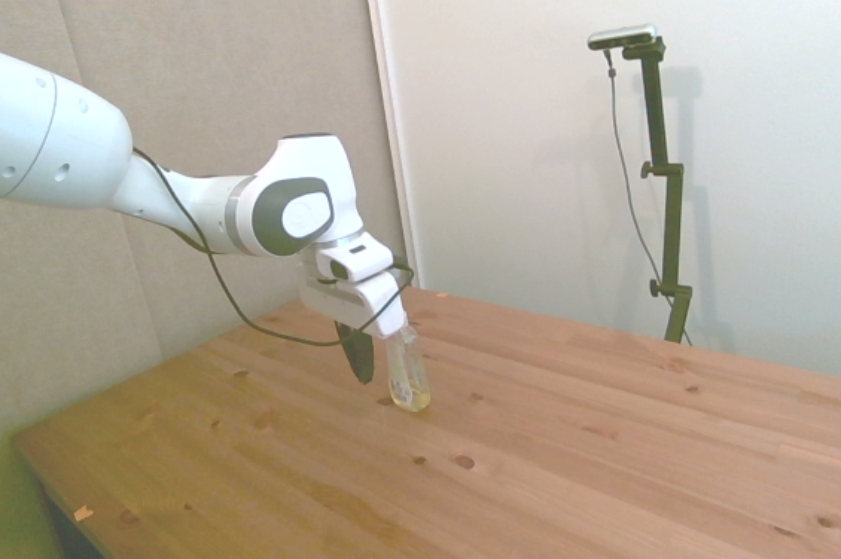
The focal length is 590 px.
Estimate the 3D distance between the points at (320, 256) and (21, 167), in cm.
34.0
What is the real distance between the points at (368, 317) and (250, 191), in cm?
21.0
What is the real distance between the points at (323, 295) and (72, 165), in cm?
39.0
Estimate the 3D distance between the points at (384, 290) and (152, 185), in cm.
28.4
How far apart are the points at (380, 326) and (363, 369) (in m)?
0.12
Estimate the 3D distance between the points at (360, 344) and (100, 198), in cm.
38.3
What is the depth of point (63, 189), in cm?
47.3
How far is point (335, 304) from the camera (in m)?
0.78
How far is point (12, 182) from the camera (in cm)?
44.8
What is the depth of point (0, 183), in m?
0.45
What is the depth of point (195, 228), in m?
0.69
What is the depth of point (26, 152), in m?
0.44
